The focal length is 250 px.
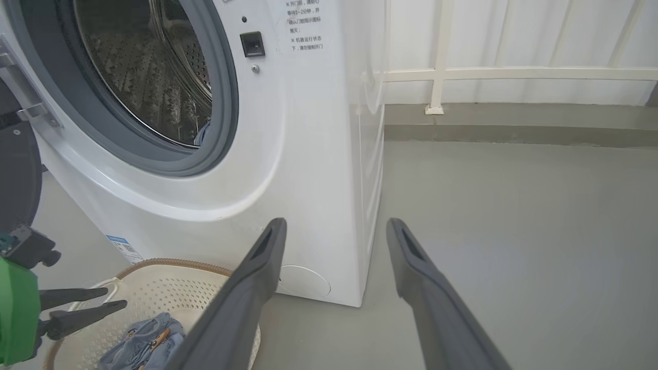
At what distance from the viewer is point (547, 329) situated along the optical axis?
0.40 meters

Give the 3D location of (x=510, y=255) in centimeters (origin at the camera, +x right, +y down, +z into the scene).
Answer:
(38.9, 15.1, 52.8)

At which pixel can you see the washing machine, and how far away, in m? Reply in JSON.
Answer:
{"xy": [308, 154], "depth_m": 0.276}

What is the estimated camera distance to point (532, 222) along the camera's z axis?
1.958 feet

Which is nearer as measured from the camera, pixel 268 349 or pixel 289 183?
pixel 289 183

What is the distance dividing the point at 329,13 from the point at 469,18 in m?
0.92

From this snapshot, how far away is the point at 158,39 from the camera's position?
1.864ft

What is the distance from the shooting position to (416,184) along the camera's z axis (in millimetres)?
777

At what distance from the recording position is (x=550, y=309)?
42.8 centimetres

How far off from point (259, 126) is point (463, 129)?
0.88m

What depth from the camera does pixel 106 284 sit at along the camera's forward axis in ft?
1.35

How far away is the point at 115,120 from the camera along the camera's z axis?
401 mm

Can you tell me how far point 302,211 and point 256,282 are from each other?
260 millimetres

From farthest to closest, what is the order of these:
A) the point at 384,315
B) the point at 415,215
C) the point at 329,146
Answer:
the point at 415,215
the point at 384,315
the point at 329,146

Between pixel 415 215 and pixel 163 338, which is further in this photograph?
pixel 415 215

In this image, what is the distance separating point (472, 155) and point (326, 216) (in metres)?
0.75

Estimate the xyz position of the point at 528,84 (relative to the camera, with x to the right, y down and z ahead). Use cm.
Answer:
(80.1, -39.6, 97.9)

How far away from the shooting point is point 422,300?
0.07 m
